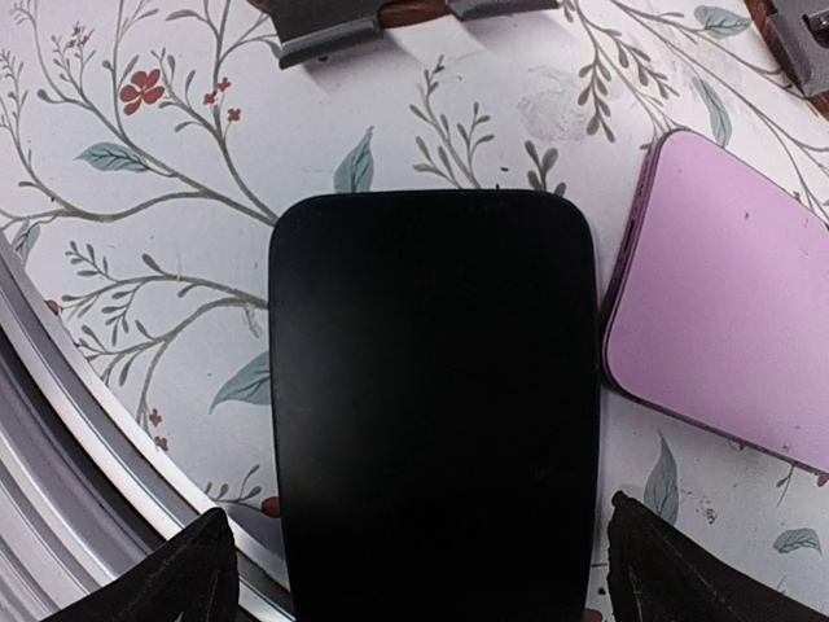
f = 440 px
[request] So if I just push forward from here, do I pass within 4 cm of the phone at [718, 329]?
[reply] no
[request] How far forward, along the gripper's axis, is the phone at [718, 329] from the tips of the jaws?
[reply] 0.9 in
